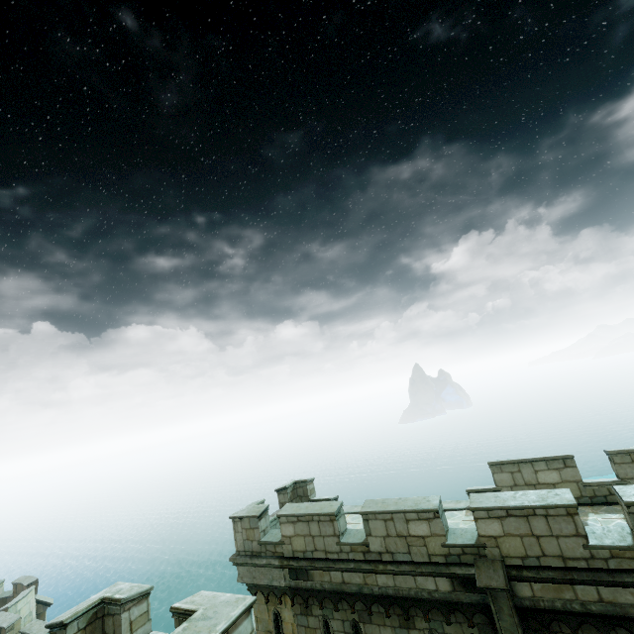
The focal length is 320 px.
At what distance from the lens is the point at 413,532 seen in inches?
330

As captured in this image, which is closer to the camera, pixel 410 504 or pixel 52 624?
pixel 52 624

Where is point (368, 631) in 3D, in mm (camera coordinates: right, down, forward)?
(1426, 8790, 8859)

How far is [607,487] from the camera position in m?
9.16

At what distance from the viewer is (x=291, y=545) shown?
1006 cm

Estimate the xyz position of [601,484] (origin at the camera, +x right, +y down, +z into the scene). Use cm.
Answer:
(830, 489, 923)

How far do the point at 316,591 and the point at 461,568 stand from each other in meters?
4.64

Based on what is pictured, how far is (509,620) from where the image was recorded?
23.5 feet

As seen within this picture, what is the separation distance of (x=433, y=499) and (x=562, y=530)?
2773mm

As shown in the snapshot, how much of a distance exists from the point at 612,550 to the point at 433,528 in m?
3.56

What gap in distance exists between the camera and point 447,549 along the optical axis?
798 cm

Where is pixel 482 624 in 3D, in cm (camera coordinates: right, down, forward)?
(399, 740, 763)

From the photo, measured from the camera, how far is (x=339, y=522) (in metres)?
9.55

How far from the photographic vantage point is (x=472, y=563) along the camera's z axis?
7688mm

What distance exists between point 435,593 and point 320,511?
3.52m

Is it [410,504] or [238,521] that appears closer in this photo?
[410,504]

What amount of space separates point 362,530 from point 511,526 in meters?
4.12

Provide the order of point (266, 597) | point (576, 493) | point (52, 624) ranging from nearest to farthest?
point (52, 624) → point (576, 493) → point (266, 597)

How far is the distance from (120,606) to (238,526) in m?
5.52

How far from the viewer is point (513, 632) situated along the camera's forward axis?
7102 millimetres

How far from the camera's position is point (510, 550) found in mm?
7352

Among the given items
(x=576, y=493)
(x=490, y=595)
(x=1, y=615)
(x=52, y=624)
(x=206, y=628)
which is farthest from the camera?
(x=1, y=615)

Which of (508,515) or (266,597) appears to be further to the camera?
(266,597)
